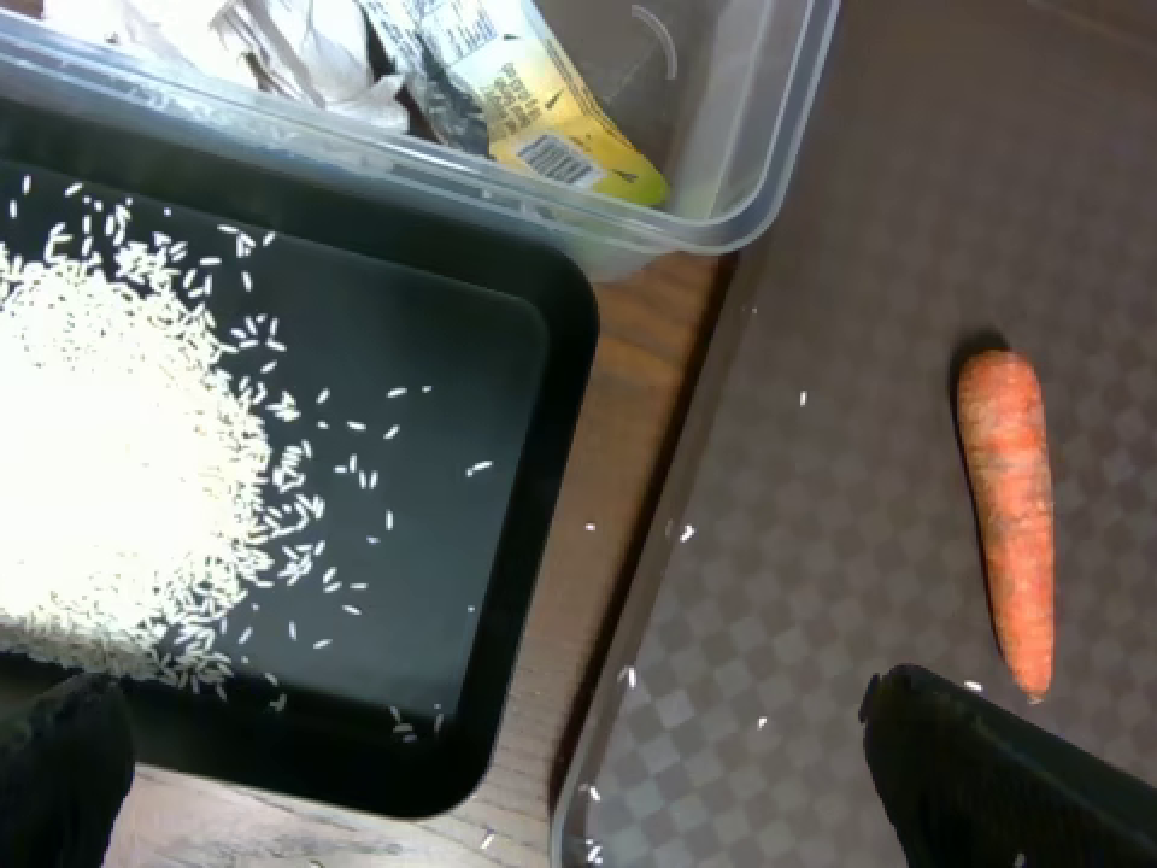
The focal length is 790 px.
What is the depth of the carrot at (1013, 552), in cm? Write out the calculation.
Real span ≈ 13.4 cm
Edge pixels: (994, 350), (1027, 695)
Apparent span = √((1027 − 994)² + (695 − 350)²) = 347 px
Depth = focal length × real span ÷ apparent span = 790 × 13.4 ÷ 347 = 30.5 cm
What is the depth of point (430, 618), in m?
0.283
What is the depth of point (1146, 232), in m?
0.311
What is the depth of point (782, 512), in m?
0.296
